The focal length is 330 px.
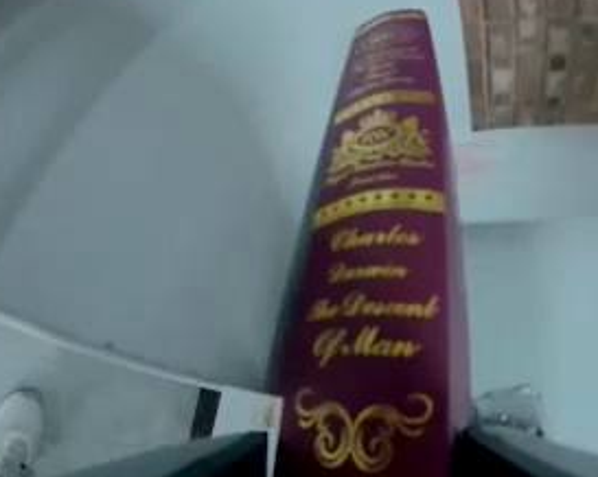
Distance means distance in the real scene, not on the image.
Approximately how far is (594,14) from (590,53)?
0.285ft

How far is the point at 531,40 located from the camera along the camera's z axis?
49.3 cm

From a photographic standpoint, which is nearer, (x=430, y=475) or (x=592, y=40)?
(x=430, y=475)

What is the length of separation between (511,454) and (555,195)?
1.988ft

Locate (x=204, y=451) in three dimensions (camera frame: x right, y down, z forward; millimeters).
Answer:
(-28, 58, 81)

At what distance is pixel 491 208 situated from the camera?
0.541 m

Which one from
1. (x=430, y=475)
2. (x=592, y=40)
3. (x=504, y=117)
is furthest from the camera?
(x=504, y=117)

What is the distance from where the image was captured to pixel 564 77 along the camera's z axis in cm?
52.4

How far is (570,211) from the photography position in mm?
465

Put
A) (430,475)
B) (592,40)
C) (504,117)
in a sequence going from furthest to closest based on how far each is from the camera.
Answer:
(504,117) → (592,40) → (430,475)

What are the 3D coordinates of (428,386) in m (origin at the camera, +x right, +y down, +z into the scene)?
(0.037, 0.044, 0.087)

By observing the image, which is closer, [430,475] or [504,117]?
[430,475]

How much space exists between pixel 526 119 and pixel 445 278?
0.778 meters

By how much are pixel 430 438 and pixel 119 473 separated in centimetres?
8.3

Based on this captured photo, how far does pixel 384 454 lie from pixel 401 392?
0.019 metres

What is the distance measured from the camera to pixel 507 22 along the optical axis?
1.592ft

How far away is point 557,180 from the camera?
50.4 cm

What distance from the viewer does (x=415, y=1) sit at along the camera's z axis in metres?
0.438

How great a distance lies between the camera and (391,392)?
0.088m

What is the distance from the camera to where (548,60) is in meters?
0.509

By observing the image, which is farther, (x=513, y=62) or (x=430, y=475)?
(x=513, y=62)

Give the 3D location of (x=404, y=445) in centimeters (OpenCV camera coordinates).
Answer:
(2.9, 6.0, 8.1)
